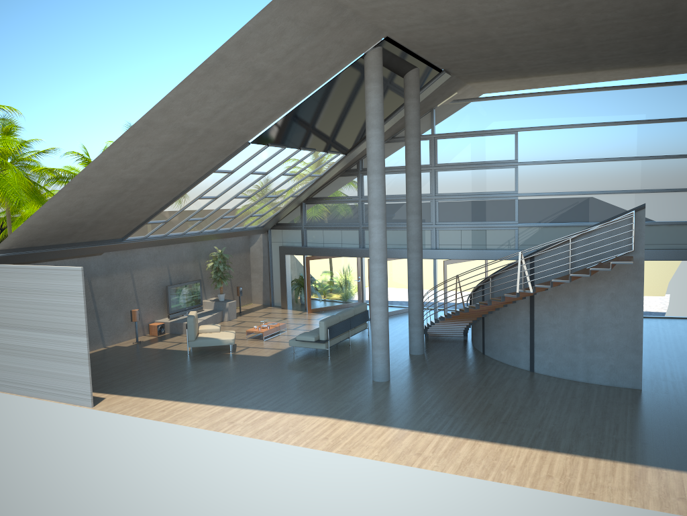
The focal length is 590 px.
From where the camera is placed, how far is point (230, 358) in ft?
49.1

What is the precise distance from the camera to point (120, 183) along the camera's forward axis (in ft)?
40.5

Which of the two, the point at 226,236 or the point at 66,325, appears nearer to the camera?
the point at 66,325

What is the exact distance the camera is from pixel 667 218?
16187 millimetres

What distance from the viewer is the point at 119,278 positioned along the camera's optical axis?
669 inches

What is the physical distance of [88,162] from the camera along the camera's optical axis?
2125 centimetres

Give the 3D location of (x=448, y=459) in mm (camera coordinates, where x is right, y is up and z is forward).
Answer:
(1565, -2996, 8870)

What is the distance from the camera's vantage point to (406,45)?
12710mm

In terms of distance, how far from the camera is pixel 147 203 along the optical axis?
46.1 ft

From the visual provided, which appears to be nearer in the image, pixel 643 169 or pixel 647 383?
pixel 647 383

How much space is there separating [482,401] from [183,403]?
19.0 feet

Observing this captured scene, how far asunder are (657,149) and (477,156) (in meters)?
4.78

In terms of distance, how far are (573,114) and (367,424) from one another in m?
11.1

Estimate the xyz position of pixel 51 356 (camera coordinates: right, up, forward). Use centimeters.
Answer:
(-589, -198, 1199)

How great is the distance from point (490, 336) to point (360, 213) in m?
6.89

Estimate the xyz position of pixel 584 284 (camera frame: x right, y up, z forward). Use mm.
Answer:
(4877, -536, 12030)

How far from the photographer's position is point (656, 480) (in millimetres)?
8037

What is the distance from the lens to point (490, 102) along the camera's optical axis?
56.8 ft

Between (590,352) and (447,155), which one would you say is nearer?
(590,352)

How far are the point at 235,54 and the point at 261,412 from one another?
250 inches

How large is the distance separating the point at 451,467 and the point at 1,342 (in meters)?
9.79

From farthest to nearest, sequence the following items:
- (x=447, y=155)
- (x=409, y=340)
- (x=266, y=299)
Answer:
(x=266, y=299) → (x=447, y=155) → (x=409, y=340)

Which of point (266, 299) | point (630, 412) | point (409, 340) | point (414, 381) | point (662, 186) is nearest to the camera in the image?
point (630, 412)
